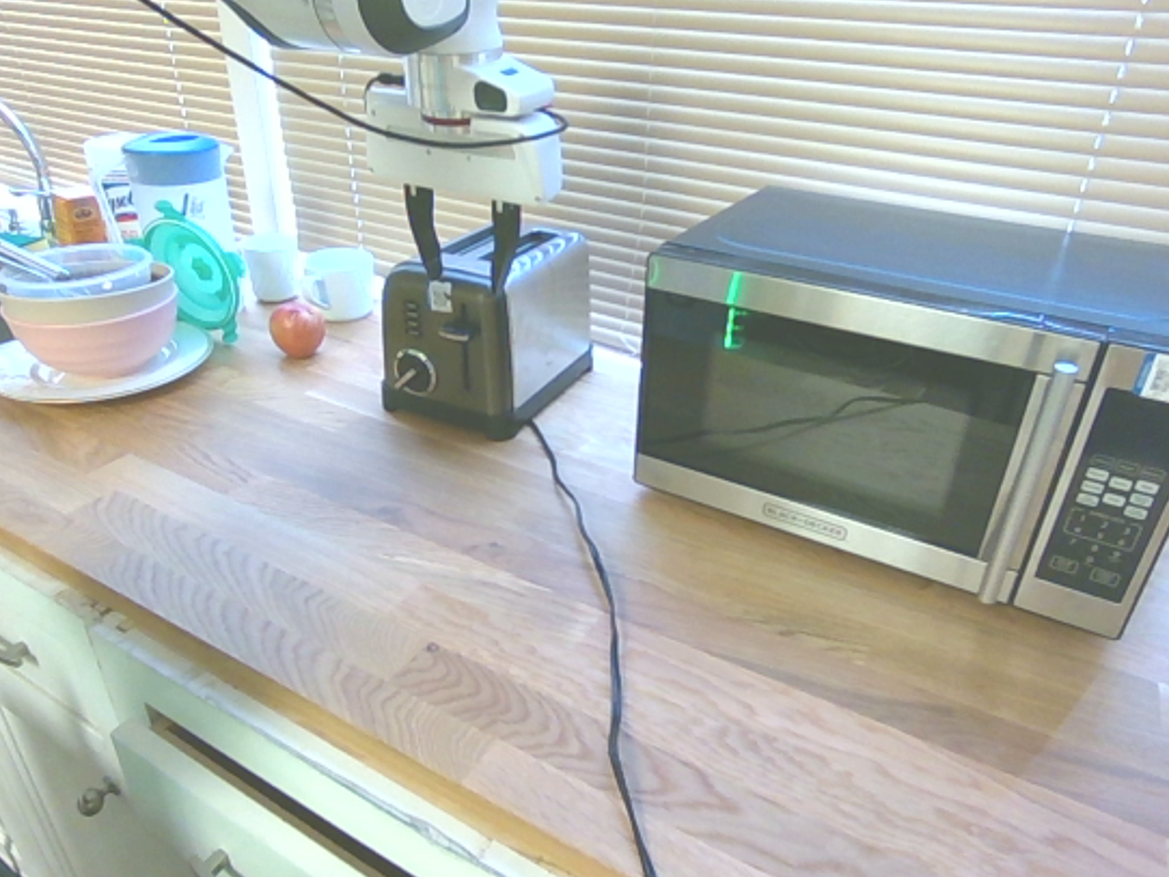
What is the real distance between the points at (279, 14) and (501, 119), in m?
0.185
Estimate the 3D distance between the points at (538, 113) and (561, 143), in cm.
3.3
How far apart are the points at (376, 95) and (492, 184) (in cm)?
14.8
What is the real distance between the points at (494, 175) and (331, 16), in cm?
18.8
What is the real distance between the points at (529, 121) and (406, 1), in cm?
14.0
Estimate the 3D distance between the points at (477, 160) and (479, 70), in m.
0.078
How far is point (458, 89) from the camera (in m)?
0.708
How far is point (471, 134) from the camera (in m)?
0.750
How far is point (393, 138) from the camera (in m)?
0.792
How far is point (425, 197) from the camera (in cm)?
81.9
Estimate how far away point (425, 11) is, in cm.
62.5
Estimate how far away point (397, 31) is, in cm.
61.9
